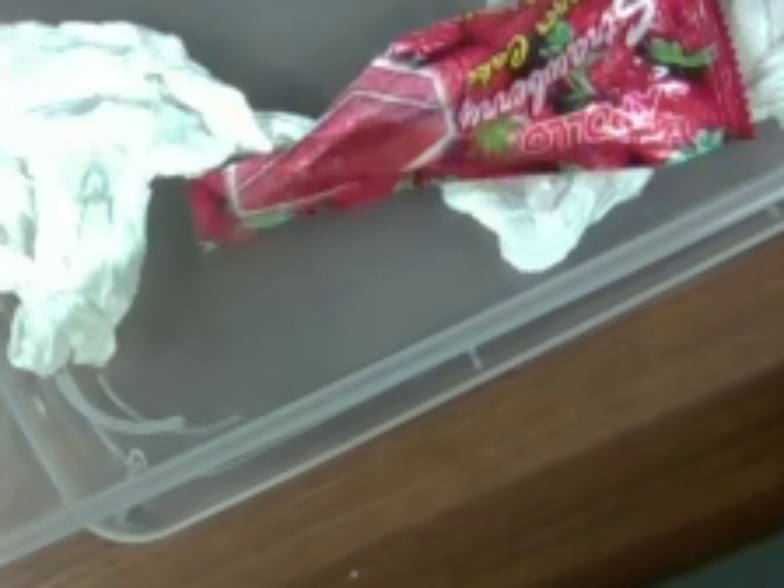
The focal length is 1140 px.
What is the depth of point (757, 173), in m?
0.291
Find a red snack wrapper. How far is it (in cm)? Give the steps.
Location: (565, 78)
Edge pixels: (194, 202), (726, 25)
Span in the image = sqrt((726 - 194)**2 + (202 - 25)**2) = 561 px
Actual span ~ 13.3 cm
Distance = focal length * actual span / span in the image = 1140 * 13.3 / 561 = 27.0 cm
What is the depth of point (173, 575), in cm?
31.5
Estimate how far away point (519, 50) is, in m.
0.273
